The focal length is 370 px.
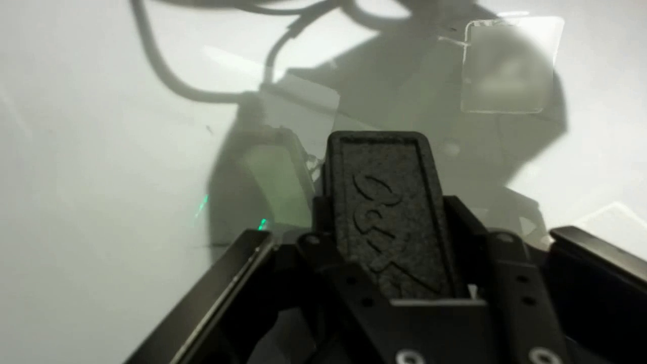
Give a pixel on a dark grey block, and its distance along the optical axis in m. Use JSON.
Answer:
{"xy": [381, 167], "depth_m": 0.164}

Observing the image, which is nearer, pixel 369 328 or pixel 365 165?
pixel 369 328

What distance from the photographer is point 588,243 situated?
0.12 meters

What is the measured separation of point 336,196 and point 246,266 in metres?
0.05

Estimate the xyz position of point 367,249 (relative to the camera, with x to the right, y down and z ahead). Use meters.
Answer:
(0.016, 0.025, 0.137)

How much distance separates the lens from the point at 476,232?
0.434ft

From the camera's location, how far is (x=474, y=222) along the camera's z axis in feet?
0.46

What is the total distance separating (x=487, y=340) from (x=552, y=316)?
1.5cm

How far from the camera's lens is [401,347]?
0.07m

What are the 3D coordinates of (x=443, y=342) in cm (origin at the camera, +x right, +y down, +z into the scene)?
(2.7, 3.6, 8.3)

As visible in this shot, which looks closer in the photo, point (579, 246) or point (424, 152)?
point (579, 246)

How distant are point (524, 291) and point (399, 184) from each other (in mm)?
74

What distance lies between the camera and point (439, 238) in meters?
0.14

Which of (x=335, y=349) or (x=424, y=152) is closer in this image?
(x=335, y=349)

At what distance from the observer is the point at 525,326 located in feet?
0.25

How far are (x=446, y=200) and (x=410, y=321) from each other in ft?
0.27

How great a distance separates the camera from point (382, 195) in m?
0.15

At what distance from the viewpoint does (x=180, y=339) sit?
0.08 metres
